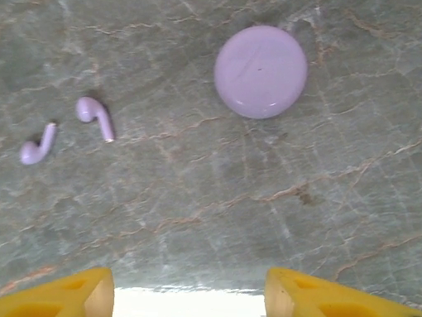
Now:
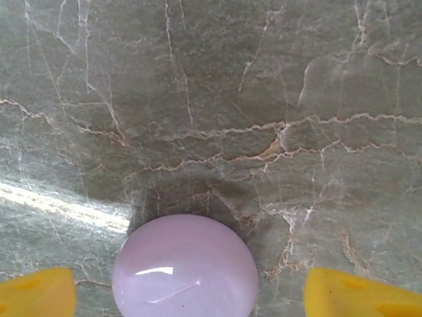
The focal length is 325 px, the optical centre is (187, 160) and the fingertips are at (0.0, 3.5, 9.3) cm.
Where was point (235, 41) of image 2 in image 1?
out of view
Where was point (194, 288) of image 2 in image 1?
[263, 49]
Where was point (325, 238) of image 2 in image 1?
[338, 21]
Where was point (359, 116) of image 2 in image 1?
out of view
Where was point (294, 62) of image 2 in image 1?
out of view
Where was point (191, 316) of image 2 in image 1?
[268, 75]
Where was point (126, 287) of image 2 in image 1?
[224, 77]
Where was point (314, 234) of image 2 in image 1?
[330, 22]
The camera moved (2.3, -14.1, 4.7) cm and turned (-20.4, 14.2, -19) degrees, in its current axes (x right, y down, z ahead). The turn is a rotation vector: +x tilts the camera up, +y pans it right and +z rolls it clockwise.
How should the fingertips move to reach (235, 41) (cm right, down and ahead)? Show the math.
Match in image 1: out of view, so can't triangulate
Depth: about 9.3 cm
Right of the camera = (x - centre x) * depth / focal length = (235 - 187) * 9.3 / 325 = 1.4 cm
Down from the camera = (y - centre y) * depth / focal length = (41 - 160) * 9.3 / 325 = -3.4 cm
From the fingertips = (right, down, depth) - fingertips = (1.4, -3.4, 9.3) - (0.0, 3.5, 9.3) = (1.4, -6.9, 0.0) cm
Is that point where the fingertips would close? no
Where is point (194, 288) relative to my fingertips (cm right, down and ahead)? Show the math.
Match in image 1: (263, 49)
Lens distortion: small
Corrected for the turn = (263, 49) rotated by (20.4, -14.2, 19) degrees = (246, -69)
Disparity in y = -69 - 288 = -357 px
Pixels from centre = -69 - 160 = -229 px
Depth = (focal length * move down - pixels from centre * move ahead) / disparity = (325 * (-14.1) - (-229) * 4.7) / (-357) = (-4582.5 - (-1076.3)) / (-357) = -3506.2 / (-357) = 9.8 cm
Right of the camera = (x - centre x) * depth / focal length = (194 - 187) * 9.8 / 325 = 0.2 cm
Down from the camera = (y - centre y) * depth / focal length = (288 - 160) * 9.8 / 325 = 3.9 cm
From the fingertips = (right, down, depth) - fingertips = (0.2, 3.9, 9.8) - (0.0, 3.5, 9.3) = (0.2, 0.4, 0.5) cm
Is that point where the fingertips would close? yes
